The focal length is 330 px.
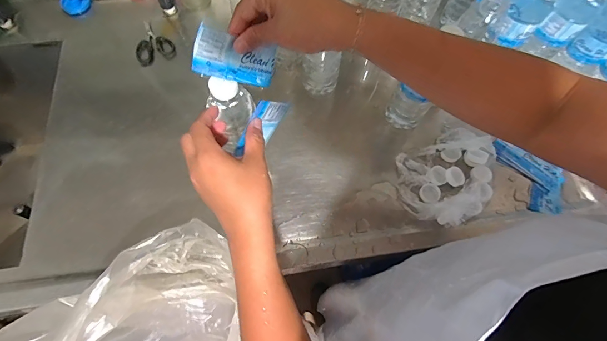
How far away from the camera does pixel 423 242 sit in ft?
1.604

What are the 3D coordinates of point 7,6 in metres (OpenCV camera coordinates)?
(-0.601, -0.333, 0.662)

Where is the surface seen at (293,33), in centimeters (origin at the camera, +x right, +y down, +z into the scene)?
(-0.9, -12.5, 29.9)

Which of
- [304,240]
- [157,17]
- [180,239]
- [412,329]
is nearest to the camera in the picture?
[412,329]

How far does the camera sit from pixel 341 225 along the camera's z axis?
505 mm

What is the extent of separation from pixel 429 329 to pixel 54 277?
0.492 m

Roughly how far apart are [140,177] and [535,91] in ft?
1.811

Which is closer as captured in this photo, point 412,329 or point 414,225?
point 412,329

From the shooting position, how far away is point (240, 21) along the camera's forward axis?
309 mm

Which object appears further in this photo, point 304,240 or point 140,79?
point 140,79

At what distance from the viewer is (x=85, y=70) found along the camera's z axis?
628 millimetres

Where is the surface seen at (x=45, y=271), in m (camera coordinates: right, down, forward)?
(-0.364, 0.142, 0.460)

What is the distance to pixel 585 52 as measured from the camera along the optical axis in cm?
53.7

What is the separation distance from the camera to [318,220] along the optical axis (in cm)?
50.6

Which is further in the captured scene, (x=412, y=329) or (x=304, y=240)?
(x=304, y=240)

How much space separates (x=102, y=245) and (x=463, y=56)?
53.3 centimetres

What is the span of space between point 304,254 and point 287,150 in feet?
0.590

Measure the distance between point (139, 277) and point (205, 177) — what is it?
0.249 m

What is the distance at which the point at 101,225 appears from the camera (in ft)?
1.664

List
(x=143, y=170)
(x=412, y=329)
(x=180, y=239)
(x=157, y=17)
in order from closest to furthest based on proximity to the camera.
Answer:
1. (x=412, y=329)
2. (x=180, y=239)
3. (x=143, y=170)
4. (x=157, y=17)

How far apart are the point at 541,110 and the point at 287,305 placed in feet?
0.954

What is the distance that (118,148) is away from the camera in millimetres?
561

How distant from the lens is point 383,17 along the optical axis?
0.956 feet
